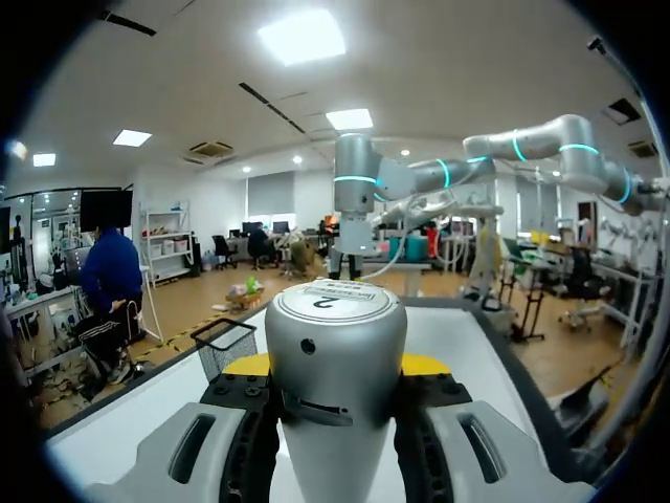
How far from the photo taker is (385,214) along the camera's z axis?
1.652 metres

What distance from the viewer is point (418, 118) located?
8.865ft

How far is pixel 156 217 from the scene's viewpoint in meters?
3.431

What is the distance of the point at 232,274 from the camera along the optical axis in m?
4.410

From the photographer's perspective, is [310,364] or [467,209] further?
[467,209]

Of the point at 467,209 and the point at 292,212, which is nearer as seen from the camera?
the point at 467,209

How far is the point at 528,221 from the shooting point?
10.885 ft

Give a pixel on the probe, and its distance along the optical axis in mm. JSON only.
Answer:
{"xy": [335, 356], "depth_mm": 62}

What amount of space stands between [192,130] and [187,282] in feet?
9.202

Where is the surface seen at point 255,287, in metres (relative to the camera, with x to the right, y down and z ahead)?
(-1.089, 0.363, 2.706)

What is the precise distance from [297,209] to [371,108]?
3.273 metres

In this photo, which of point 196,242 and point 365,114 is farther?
point 196,242

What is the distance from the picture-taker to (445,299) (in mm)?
684

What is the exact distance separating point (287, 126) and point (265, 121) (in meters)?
0.411

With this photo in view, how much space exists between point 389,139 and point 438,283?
8.627 feet

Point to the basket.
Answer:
(224, 346)

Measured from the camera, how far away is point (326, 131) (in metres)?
3.326

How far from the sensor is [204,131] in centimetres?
258.5

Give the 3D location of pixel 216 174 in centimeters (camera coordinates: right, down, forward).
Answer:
(-308.2, -211.0, 459.7)
